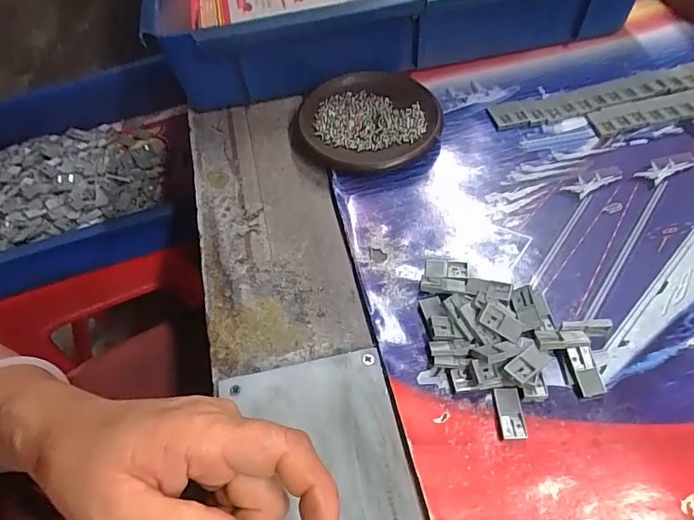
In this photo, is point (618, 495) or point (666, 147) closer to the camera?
point (618, 495)

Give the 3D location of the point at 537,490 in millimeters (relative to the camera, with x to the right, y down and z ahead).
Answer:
(96, 116, 234)

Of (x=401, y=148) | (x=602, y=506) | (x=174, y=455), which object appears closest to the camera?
(x=174, y=455)

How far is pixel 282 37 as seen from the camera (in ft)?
1.208

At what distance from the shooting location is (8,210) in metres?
0.583

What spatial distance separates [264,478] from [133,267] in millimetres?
466

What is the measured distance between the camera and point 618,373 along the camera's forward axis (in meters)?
0.263

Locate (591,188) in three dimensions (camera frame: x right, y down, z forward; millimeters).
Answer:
(177, -52, 340)

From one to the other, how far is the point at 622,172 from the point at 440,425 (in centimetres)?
23.4

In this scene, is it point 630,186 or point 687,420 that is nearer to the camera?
point 687,420

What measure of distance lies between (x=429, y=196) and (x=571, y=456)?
190 mm

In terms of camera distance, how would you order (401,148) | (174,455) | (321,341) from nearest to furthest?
(174,455)
(321,341)
(401,148)

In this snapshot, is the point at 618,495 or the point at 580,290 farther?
the point at 580,290

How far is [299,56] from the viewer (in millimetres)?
394

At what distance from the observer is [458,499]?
234 mm

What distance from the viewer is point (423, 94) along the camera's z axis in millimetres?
385

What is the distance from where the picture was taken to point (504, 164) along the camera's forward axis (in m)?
0.357

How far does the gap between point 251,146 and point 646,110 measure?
31.7cm

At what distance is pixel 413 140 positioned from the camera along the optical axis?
1.206 feet

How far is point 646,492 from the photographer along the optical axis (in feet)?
0.751

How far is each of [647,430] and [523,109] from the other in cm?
25.4

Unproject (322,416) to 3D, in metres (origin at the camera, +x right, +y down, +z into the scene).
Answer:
(-0.013, 0.085, 0.256)

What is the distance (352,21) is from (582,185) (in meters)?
0.205
